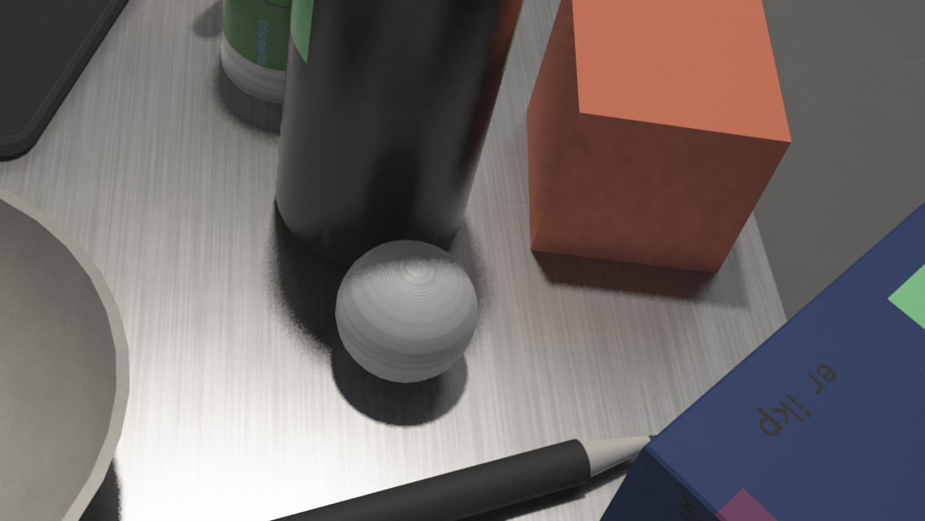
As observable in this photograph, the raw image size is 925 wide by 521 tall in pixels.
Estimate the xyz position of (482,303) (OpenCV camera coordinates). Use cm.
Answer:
(0.6, 1.3, 37.6)

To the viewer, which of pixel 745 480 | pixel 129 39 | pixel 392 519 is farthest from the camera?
pixel 129 39

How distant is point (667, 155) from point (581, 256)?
52 mm

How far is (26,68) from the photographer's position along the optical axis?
391 mm

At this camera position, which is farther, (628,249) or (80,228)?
(628,249)

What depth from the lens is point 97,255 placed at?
361 mm

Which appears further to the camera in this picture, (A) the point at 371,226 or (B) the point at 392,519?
(A) the point at 371,226

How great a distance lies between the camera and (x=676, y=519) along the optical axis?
279mm

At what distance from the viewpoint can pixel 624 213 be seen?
37.8cm

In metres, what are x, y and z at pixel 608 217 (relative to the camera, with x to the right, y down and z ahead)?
(0.045, -0.013, 0.380)

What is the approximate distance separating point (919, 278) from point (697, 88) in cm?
8.4

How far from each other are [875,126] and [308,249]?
227 mm

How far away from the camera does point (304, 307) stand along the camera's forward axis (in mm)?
363

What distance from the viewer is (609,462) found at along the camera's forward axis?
1.114ft

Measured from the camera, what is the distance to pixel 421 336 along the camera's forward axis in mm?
326

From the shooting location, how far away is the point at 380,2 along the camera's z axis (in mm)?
290

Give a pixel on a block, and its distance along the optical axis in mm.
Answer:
[652, 130], 349 mm
